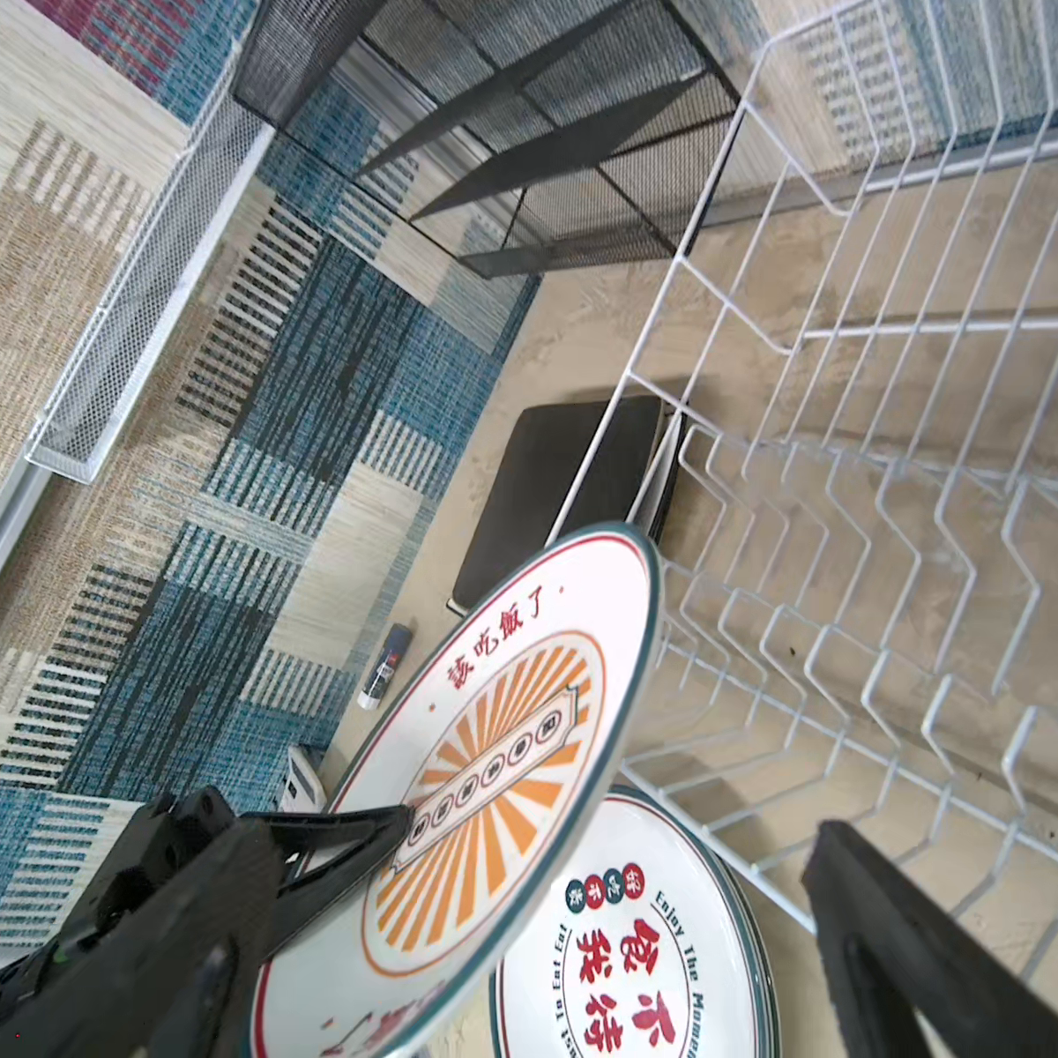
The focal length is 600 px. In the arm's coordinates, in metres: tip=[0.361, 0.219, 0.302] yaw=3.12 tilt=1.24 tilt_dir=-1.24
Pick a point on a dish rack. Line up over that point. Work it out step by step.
Dish rack: pixel (1012, 350)
Where the gripper would land: (995, 932)
Offset right in the image ≈ 0.113 m
Offset up in the image ≈ 0.254 m
Image right, in the arm's axes = (cos(yaw), sin(yaw)) = (cos(3.12), sin(3.12)) = (-1.000, 0.022)
Image up, in the arm's axes = (-sin(yaw), cos(yaw)) = (-0.022, -1.000)
Move = offset right * image right + offset up * image up = 0.113 * (-1.000, 0.022) + 0.254 * (-0.022, -1.000) = (-0.119, -0.252) m
Goal = tip + move = (0.361, 0.219) + (-0.119, -0.252) = (0.242, -0.033) m
Distance to move = sqrt((-0.119)^2 + (-0.252)^2) = 0.279 m
Already lined up (within 0.02 m)? 0.279 >= 0.02, so no
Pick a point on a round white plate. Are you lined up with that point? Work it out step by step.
Round white plate: pixel (495, 743)
Where the gripper would land: (995, 932)
Offset right in the image ≈ -0.097 m
Offset up in the image ≈ 0.055 m
Image right, in the arm's axes = (cos(yaw), sin(yaw)) = (cos(3.12), sin(3.12)) = (-1.000, 0.022)
Image up, in the arm's axes = (-sin(yaw), cos(yaw)) = (-0.022, -1.000)
Move = offset right * image right + offset up * image up = -0.097 * (-1.000, 0.022) + 0.055 * (-0.022, -1.000) = (0.096, -0.057) m
Goal = tip + move = (0.361, 0.219) + (0.096, -0.057) = (0.457, 0.162) m
Distance to move = sqrt(0.096^2 + (-0.057)^2) = 0.112 m
Lined up (within 0.02 m)? 0.112 >= 0.02, so no
